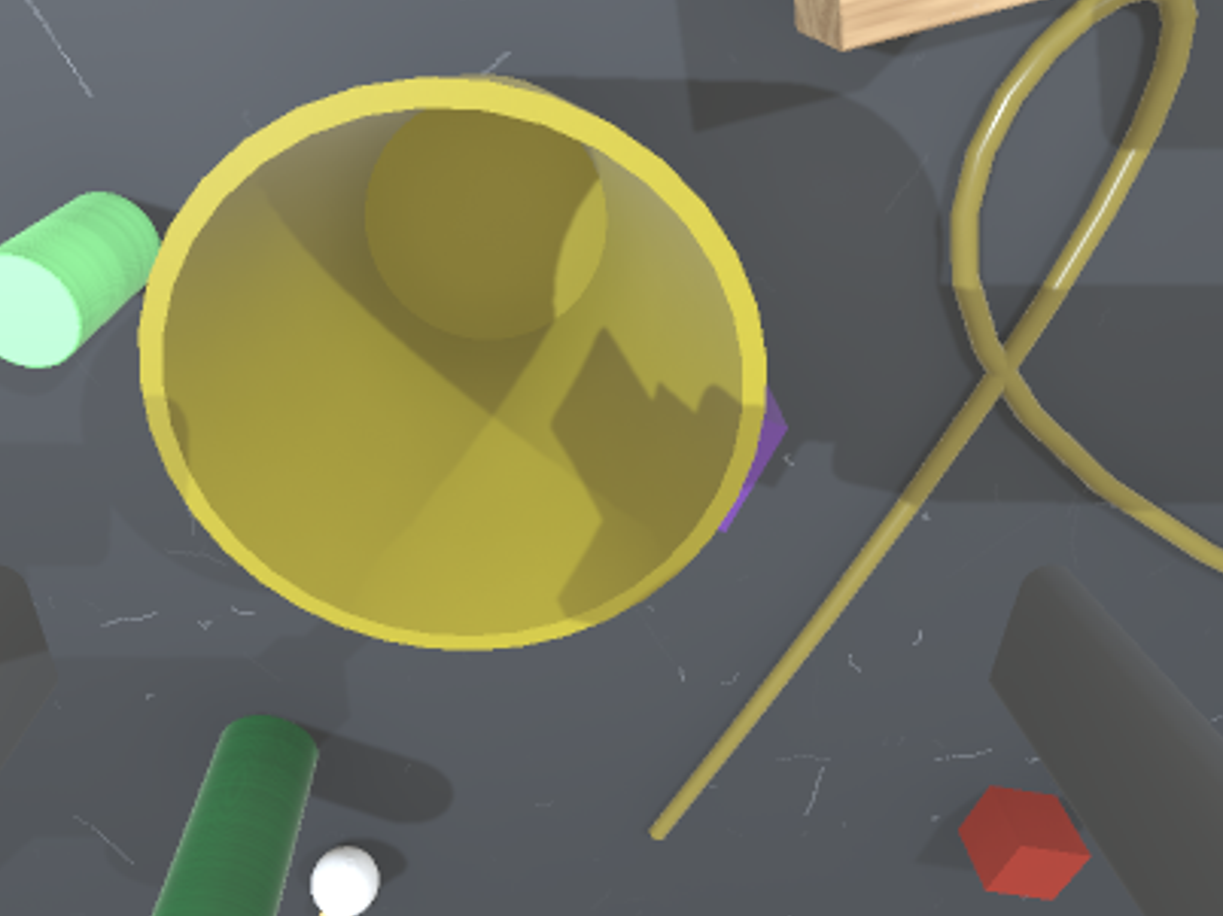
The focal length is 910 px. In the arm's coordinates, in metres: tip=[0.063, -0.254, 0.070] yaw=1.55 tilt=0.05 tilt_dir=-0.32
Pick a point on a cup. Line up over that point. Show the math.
Cup: at (451, 363)
Spot straight below the gripper: (531, 242)
Offset right in the picture ≈ -0.018 m
Offset up in the picture ≈ -0.023 m
Picture right, in the arm's axes = (cos(yaw), sin(yaw)) = (cos(1.55), sin(1.55)) = (0.021, 1.000)
Picture up, in the arm's axes = (-sin(yaw), cos(yaw)) = (-1.000, 0.021)
Move = offset right * picture right + offset up * picture up = -0.018 * (0.021, 1.000) + (-0.023) * (-1.000, 0.021) = (0.023, -0.018) m
New position = tip + move = (0.063, -0.254) + (0.023, -0.018) = (0.086, -0.272) m
Length of the move = sqrt(0.023^2 + (-0.018)^2) = 0.029 m
Lined up to begin with (within 0.02 m)? 0.029 >= 0.02, so no
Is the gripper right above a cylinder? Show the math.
Cylinder: at (59, 278)
Spot straight below the gripper: (531, 242)
Offset right in the picture ≈ -0.085 m
Offset up in the picture ≈ 0.005 m (measured in the arm's xy plane; from this camera angle, the point appears below the landing spot)
Picture right, in the arm's axes = (cos(yaw), sin(yaw)) = (cos(1.55), sin(1.55)) = (0.021, 1.000)
Picture up, in the arm's axes = (-sin(yaw), cos(yaw)) = (-1.000, 0.021)
Move = offset right * picture right + offset up * picture up = -0.085 * (0.021, 1.000) + 0.005 * (-1.000, 0.021) = (-0.007, -0.085) m
New position = tip + move = (0.063, -0.254) + (-0.007, -0.085) = (0.056, -0.339) m
Length of the move = sqrt((-0.007)^2 + (-0.085)^2) = 0.085 m
Lined up (within 0.02 m)? 0.085 >= 0.02, so no
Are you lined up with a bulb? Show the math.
Bulb: at (342, 887)
Spot straight below the gripper: (531, 242)
Offset right in the picture ≈ -0.064 m
Offset up in the picture ≈ -0.209 m
Picture right, in the arm's axes = (cos(yaw), sin(yaw)) = (cos(1.55), sin(1.55)) = (0.021, 1.000)
Picture up, in the arm's axes = (-sin(yaw), cos(yaw)) = (-1.000, 0.021)
Move = offset right * picture right + offset up * picture up = -0.064 * (0.021, 1.000) + (-0.209) * (-1.000, 0.021) = (0.208, -0.068) m
New position = tip + move = (0.063, -0.254) + (0.208, -0.068) = (0.271, -0.322) m
Length of the move = sqrt(0.208^2 + (-0.068)^2) = 0.219 m
Lined up (within 0.02 m)? 0.219 >= 0.02, so no
